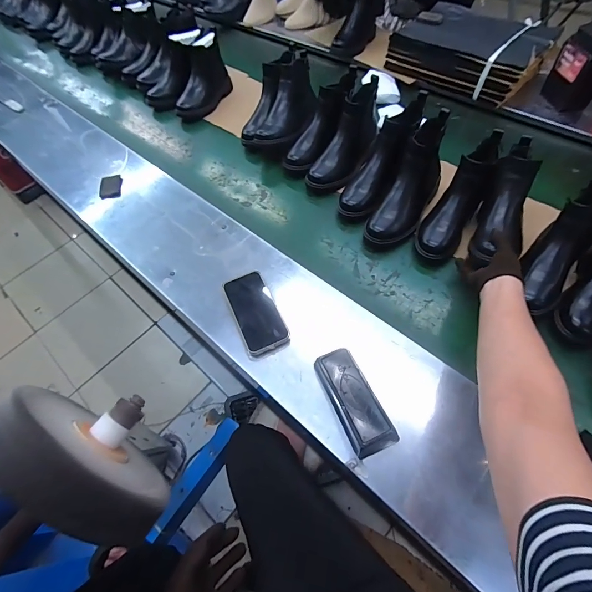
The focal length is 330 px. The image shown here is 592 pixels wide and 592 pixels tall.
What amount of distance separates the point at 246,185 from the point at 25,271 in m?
1.62

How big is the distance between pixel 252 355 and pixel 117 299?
4.026 ft

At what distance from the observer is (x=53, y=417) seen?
0.43 m

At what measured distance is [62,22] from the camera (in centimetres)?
143.1

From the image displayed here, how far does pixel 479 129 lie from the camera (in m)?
0.95

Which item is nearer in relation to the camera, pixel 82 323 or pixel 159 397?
pixel 159 397

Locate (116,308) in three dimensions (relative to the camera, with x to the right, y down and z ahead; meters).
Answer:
(-0.825, 0.057, 1.524)

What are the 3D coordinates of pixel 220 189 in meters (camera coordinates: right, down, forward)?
(-0.195, -0.274, 0.854)

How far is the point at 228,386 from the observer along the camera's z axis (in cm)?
131.6

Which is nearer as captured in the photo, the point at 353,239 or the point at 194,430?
the point at 353,239

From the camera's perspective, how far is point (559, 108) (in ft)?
2.81

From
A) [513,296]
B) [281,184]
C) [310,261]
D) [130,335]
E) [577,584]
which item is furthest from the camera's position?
[130,335]

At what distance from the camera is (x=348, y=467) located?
1.579ft

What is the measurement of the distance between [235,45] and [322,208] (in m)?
1.07

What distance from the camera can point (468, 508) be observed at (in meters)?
0.45

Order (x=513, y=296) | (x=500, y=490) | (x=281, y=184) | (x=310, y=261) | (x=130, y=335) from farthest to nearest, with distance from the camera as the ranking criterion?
1. (x=130, y=335)
2. (x=281, y=184)
3. (x=310, y=261)
4. (x=513, y=296)
5. (x=500, y=490)

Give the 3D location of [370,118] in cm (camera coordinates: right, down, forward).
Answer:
(17.7, -42.2, 79.0)

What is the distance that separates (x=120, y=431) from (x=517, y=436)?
490mm

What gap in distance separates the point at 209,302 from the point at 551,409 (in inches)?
20.80

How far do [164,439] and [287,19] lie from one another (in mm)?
1666

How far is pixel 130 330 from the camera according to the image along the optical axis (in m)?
1.48

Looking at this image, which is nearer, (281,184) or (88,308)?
(281,184)

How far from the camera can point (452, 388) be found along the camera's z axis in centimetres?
52.2
